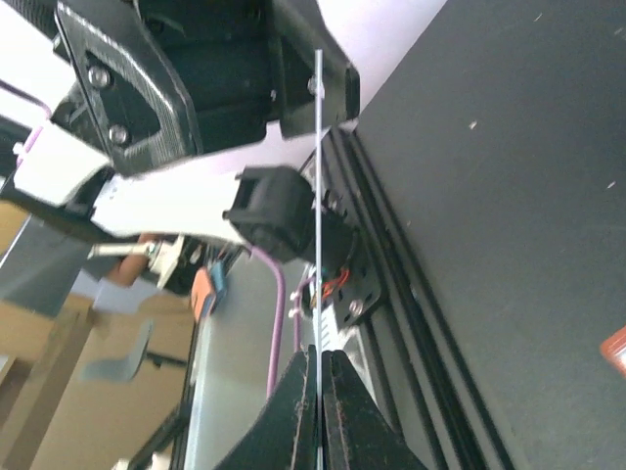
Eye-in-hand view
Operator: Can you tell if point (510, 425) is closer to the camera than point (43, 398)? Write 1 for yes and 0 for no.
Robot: 1
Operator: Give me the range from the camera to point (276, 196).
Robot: I'd estimate 37.9 cm.
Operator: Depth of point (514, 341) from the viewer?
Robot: The camera is 25.3 cm from point (514, 341).
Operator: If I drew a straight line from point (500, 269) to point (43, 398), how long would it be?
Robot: Close to 346.4 cm.
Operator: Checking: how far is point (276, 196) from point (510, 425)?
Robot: They're about 26.4 cm apart.
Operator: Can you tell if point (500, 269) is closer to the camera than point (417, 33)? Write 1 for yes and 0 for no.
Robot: 1
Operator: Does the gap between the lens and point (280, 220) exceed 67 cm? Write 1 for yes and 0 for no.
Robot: 0
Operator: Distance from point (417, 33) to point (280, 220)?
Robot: My estimate is 43.6 cm.
